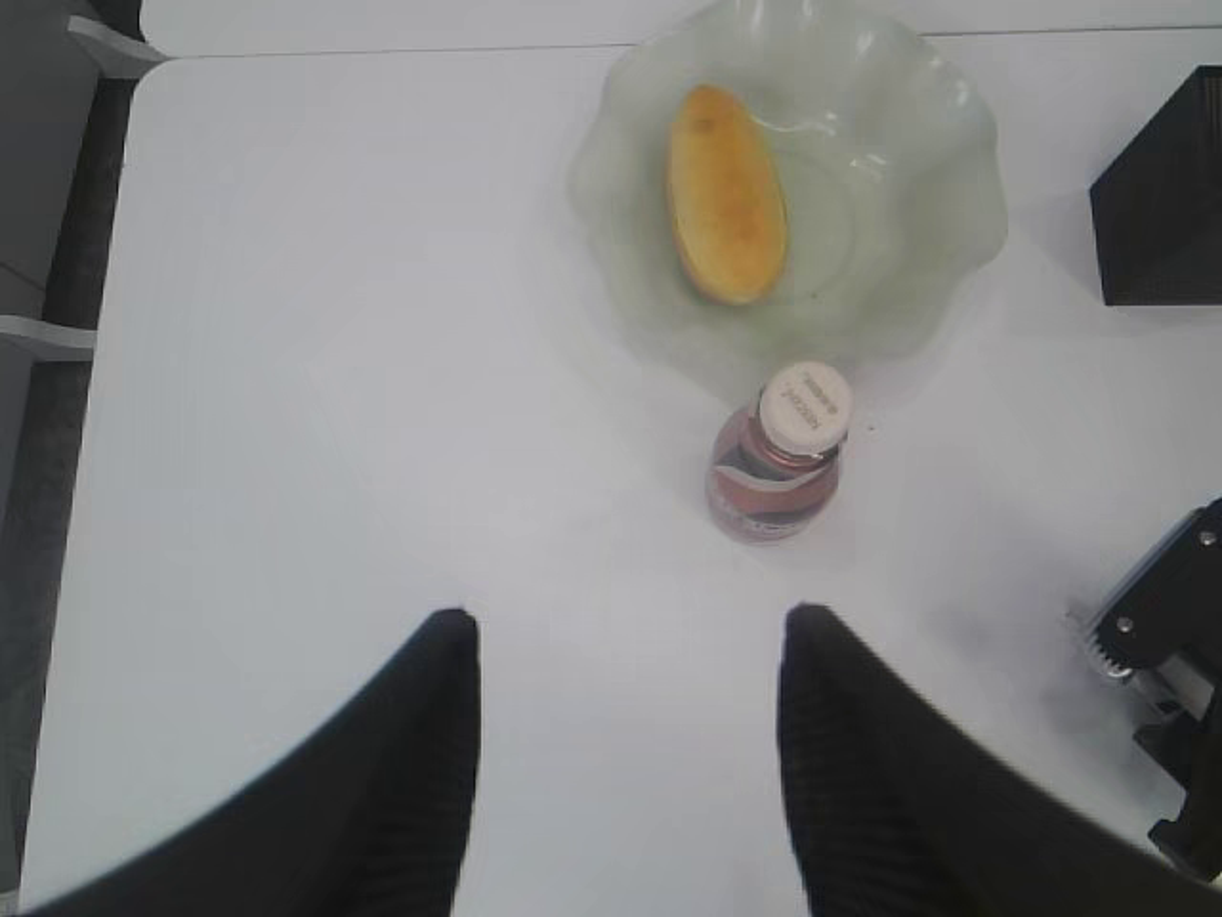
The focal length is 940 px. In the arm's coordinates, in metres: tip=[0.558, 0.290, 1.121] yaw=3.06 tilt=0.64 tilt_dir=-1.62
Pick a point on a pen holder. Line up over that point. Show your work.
Pen holder: at (1156, 201)
Spot straight below the gripper: (635, 687)
Offset right in the picture ≈ 0.250 m
Offset up in the picture ≈ 0.230 m
Picture right, in the arm's axes = (cos(yaw), sin(yaw)) = (cos(3.06), sin(3.06)) = (-0.997, 0.082)
Picture up, in the arm's axes = (-sin(yaw), cos(yaw)) = (-0.082, -0.997)
Move = offset right × picture right + offset up × picture up = 0.250 × (-0.997, 0.082) + 0.230 × (-0.082, -0.997) = (-0.268, -0.209) m
Goal = tip + move = (0.558, 0.290) + (-0.268, -0.209) = (0.290, 0.081) m
Length of the move = √((-0.268)² + (-0.209)²) = 0.340 m
Already lined up (within 0.02 m)? 0.340 ≥ 0.02, so no
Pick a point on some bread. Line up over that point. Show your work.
Bread: at (722, 190)
Spot straight below the gripper: (635, 687)
Offset right in the picture ≈ 0.042 m
Offset up in the picture ≈ 0.238 m
Picture right, in the arm's axes = (cos(yaw), sin(yaw)) = (cos(3.06), sin(3.06)) = (-0.997, 0.082)
Picture up, in the arm's axes = (-sin(yaw), cos(yaw)) = (-0.082, -0.997)
Move = offset right × picture right + offset up × picture up = 0.042 × (-0.997, 0.082) + 0.238 × (-0.082, -0.997) = (-0.061, -0.234) m
Goal = tip + move = (0.558, 0.290) + (-0.061, -0.234) = (0.497, 0.056) m
Length of the move = √((-0.061)² + (-0.234)²) = 0.242 m
Already lined up (within 0.02 m)? 0.242 ≥ 0.02, so no
